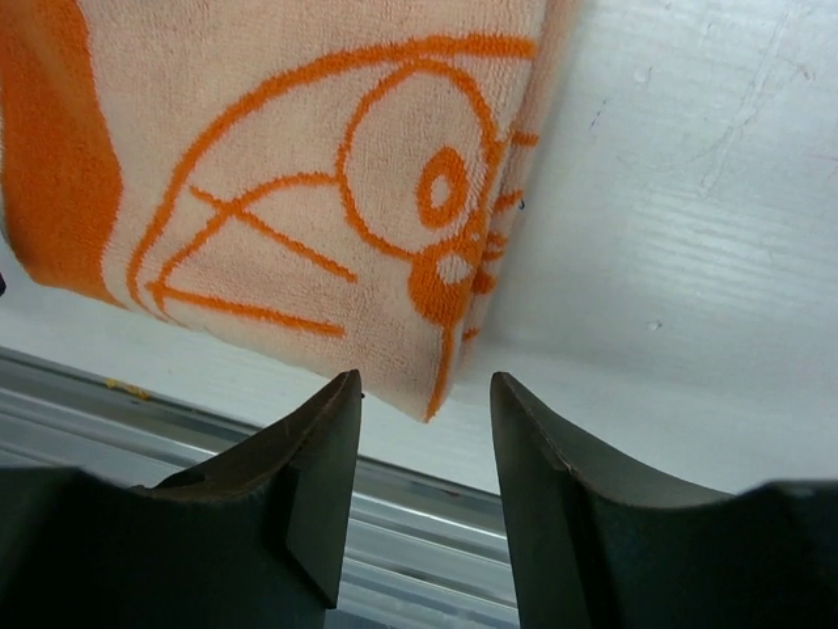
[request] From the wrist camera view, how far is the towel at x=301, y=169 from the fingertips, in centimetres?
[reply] approx 7.6 centimetres
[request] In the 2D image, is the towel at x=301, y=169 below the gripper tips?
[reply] no
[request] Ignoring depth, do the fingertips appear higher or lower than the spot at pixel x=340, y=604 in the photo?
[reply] higher
